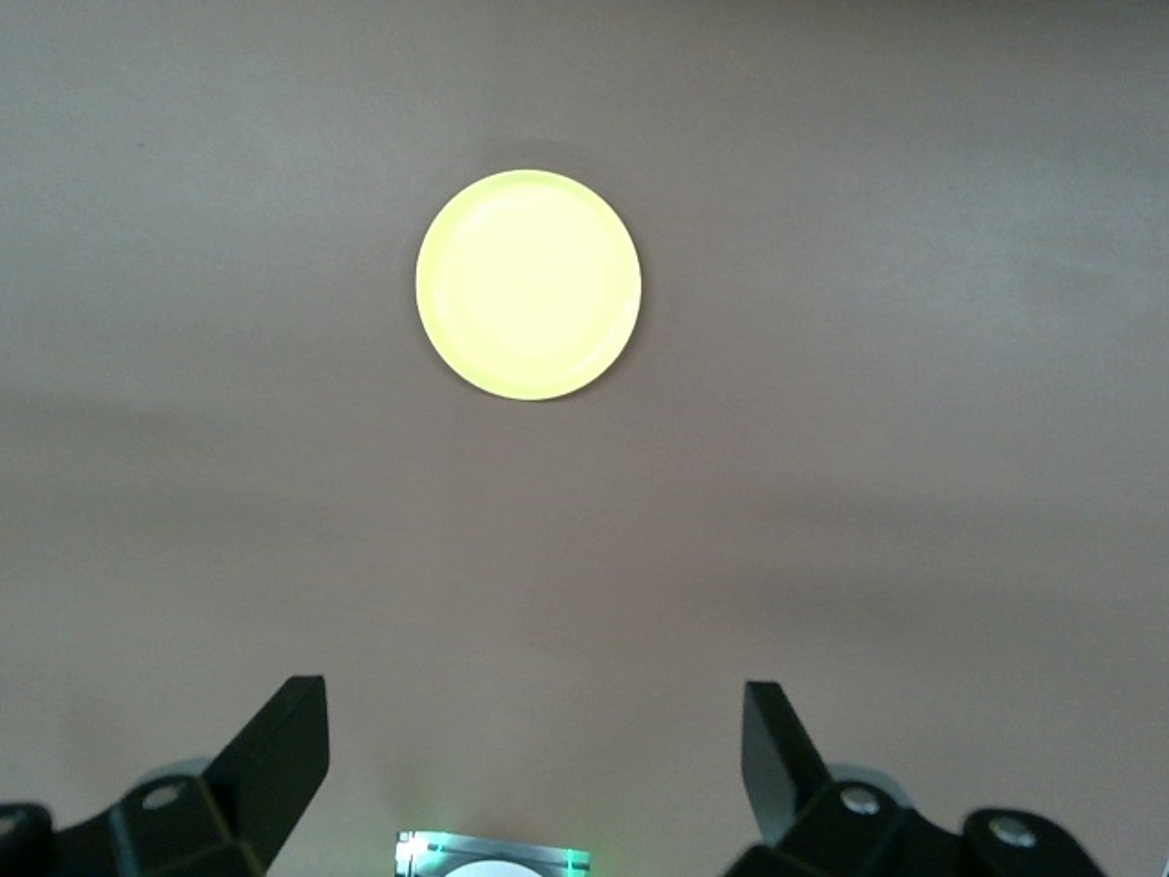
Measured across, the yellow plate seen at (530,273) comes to 185 millimeters.
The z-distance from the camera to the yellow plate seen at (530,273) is 592 millimeters.
